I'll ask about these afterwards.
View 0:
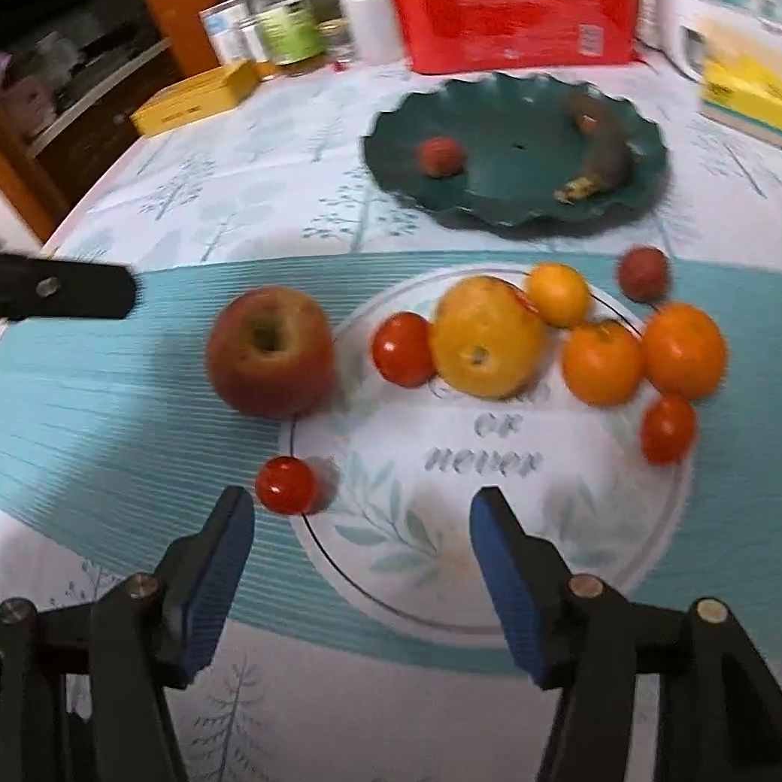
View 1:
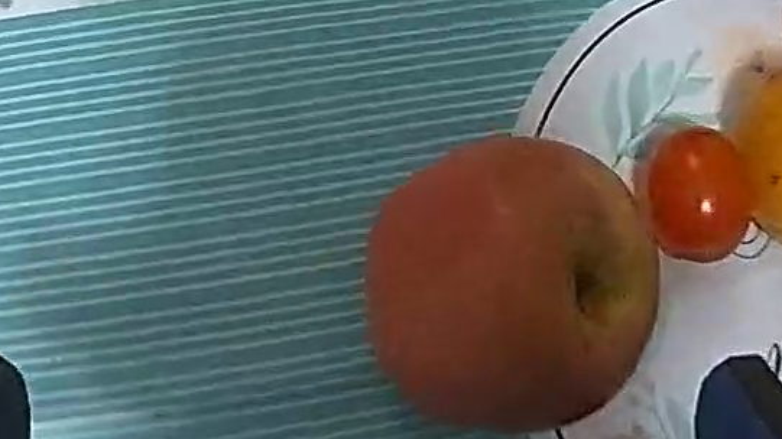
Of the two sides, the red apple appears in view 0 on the left.
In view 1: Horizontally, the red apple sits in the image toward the right.
